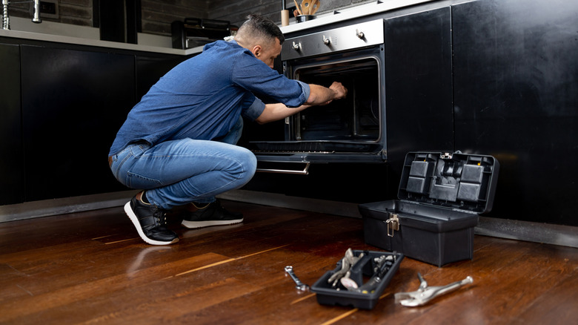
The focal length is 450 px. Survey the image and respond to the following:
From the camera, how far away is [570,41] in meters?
1.51

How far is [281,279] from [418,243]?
48 centimetres

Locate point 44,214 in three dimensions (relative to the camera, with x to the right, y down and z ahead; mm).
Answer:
(-1389, 296, 2525)

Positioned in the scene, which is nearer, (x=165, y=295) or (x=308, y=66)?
(x=165, y=295)

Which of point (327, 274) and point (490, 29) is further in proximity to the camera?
point (490, 29)

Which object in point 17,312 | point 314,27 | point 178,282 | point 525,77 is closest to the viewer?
point 17,312

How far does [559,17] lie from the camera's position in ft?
5.03

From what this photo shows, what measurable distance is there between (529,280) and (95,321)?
117cm

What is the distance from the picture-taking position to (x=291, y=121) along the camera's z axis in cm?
242

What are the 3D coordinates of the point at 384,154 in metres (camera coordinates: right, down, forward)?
(0.43, -0.03, 2.00)

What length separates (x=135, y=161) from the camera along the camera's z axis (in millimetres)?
1798

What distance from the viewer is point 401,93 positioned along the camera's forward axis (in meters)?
1.95

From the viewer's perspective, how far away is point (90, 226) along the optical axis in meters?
2.21

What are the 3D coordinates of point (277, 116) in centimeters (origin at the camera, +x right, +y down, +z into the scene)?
(-6, -23, 222)

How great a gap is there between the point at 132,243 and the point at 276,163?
0.74 metres

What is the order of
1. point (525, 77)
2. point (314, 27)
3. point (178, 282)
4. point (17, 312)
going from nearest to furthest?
point (17, 312) < point (178, 282) < point (525, 77) < point (314, 27)

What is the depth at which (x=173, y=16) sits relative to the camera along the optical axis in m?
4.46

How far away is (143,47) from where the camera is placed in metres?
2.80

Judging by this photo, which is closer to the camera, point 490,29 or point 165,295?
point 165,295

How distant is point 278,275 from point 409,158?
2.72 ft

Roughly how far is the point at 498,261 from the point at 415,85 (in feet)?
2.62

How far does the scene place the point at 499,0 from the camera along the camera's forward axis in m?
1.66

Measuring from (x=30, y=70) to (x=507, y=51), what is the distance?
229cm
